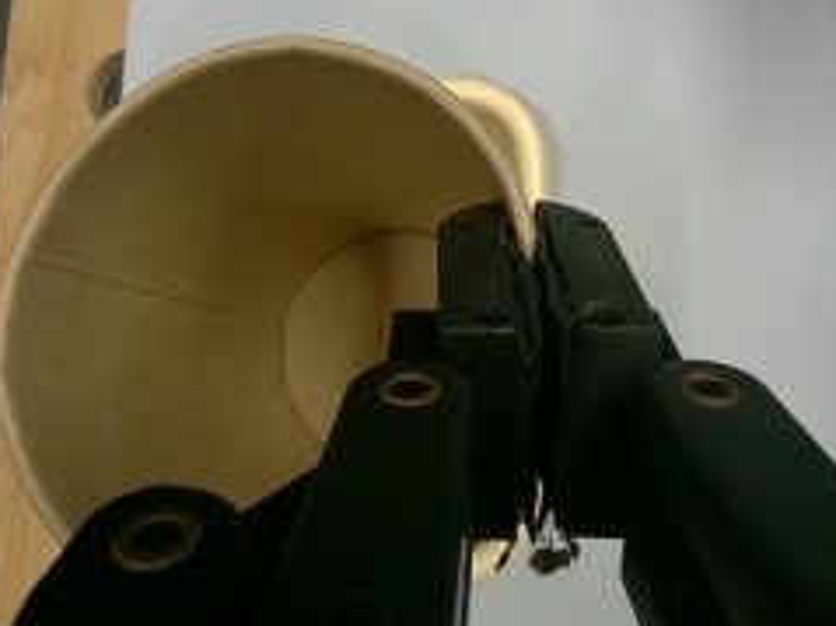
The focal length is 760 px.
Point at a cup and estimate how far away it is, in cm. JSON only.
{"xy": [246, 285], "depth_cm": 17.0}
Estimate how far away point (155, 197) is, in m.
0.13
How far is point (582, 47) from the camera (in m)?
0.40
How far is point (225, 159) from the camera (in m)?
0.14
